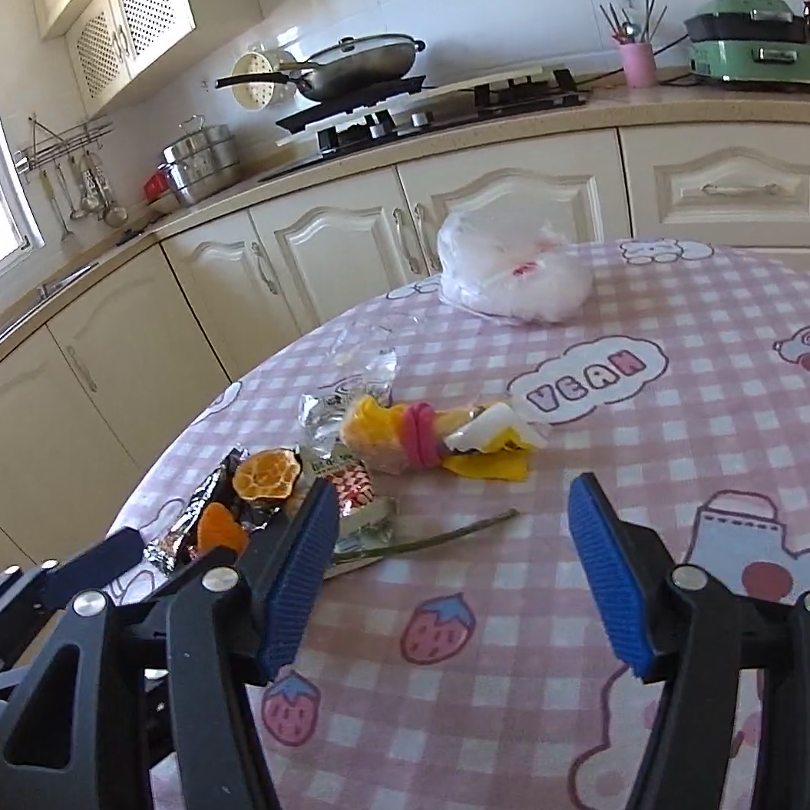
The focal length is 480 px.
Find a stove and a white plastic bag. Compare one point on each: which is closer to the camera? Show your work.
Stove: pixel (478, 100), depth ≈ 96.9 cm
White plastic bag: pixel (508, 269), depth ≈ 30.2 cm
Compare the depths: 30.2 < 96.9
Closer: white plastic bag
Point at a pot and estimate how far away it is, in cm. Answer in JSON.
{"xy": [351, 65], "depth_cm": 91.8}
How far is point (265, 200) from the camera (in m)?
0.954
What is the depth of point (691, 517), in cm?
16.5
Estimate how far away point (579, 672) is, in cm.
12.9
